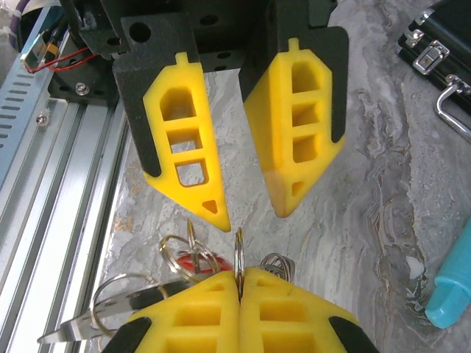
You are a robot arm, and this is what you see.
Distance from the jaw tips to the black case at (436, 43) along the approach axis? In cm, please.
32.7 cm
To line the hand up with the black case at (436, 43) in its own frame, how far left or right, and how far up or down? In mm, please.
right by 253 mm, up by 71 mm
